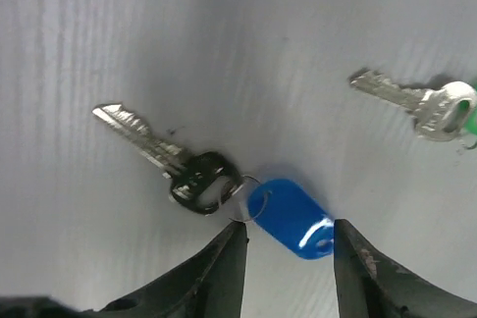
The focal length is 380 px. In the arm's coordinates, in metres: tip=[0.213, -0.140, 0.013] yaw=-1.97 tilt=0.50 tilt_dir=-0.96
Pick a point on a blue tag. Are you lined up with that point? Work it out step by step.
Blue tag: at (289, 213)
Spot straight below the gripper: (287, 227)
Offset right in the picture: about 0.000 m
Offset up in the picture: about 0.007 m
Picture right, in the arm's axes = (cos(yaw), sin(yaw)) = (cos(-1.97), sin(-1.97)) = (-0.389, -0.921)
Picture up, in the arm's axes = (-sin(yaw), cos(yaw)) = (0.921, -0.389)
Move = offset right * picture right + offset up * picture up = 0.000 * (-0.389, -0.921) + 0.007 * (0.921, -0.389) = (0.006, -0.003) m
Target = tip + move = (0.213, -0.140) + (0.006, -0.003) = (0.219, -0.143) m
Distance to move = sqrt(0.006^2 + (-0.003)^2) = 0.007 m
Lined up (within 0.02 m)? 0.007 < 0.02, so yes
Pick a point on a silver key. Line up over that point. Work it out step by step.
Silver key: at (192, 173)
Spot straight below the gripper: (287, 227)
Offset right in the picture: about -0.033 m
Offset up in the picture: about 0.026 m
Picture right, in the arm's axes = (cos(yaw), sin(yaw)) = (cos(-1.97), sin(-1.97)) = (-0.389, -0.921)
Picture up, in the arm's axes = (-sin(yaw), cos(yaw)) = (0.921, -0.389)
Move = offset right * picture right + offset up * picture up = -0.033 * (-0.389, -0.921) + 0.026 * (0.921, -0.389) = (0.037, 0.020) m
Target = tip + move = (0.213, -0.140) + (0.037, 0.020) = (0.250, -0.120) m
Distance to move = sqrt(0.037^2 + 0.020^2) = 0.042 m
Lined up to begin with (within 0.02 m)? 0.042 >= 0.02, so no
